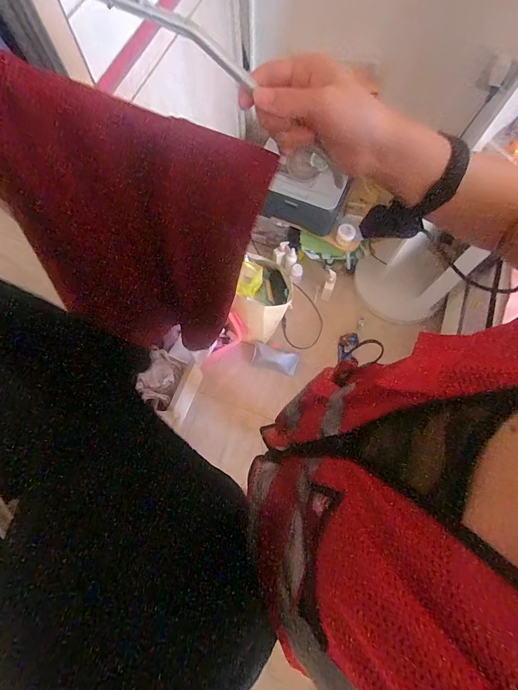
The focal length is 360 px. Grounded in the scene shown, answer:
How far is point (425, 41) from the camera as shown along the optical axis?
965 mm

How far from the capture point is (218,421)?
1429 mm

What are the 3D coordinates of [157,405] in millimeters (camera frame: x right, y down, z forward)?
(-292, 174, 1026)

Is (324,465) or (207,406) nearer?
(324,465)

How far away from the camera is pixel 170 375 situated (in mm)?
1056

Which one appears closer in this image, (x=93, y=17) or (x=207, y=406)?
(x=93, y=17)

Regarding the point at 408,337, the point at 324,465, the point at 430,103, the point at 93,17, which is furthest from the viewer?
the point at 408,337

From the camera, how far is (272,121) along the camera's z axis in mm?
301

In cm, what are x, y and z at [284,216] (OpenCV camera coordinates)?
(10.0, -50.0, 139.1)

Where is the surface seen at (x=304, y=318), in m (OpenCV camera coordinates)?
(0.199, -0.116, 1.571)

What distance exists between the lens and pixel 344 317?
1583mm

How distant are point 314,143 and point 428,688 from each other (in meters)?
0.364

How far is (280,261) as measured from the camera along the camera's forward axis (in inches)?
61.61

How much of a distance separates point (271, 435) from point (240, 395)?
85.1 centimetres

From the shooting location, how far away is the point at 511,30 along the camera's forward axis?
3.019 ft

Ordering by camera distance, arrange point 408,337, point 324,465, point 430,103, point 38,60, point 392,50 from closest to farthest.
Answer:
point 324,465 → point 38,60 → point 392,50 → point 430,103 → point 408,337

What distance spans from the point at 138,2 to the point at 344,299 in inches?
55.40

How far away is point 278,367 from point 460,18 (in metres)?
1.160

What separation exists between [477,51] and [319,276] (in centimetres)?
85.8

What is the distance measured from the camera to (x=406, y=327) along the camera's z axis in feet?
5.133

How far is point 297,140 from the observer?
1.028 ft

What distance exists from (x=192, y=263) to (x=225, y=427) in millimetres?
937

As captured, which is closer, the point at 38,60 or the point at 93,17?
the point at 38,60
